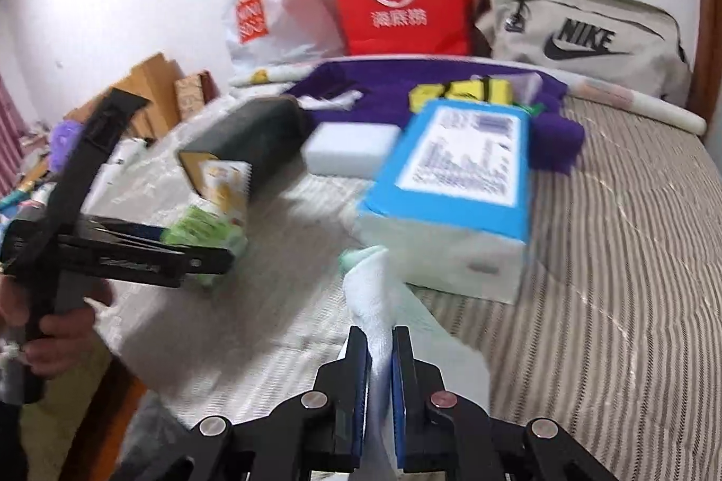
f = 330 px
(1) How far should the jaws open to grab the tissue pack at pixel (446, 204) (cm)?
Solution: around 8.4 cm
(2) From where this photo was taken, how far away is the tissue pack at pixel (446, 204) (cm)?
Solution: around 16.0 cm
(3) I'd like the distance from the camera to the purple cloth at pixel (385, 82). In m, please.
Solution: around 0.445 m
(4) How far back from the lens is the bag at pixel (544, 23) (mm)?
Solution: around 351 mm
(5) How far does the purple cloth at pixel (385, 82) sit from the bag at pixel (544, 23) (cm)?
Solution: around 26.9 cm
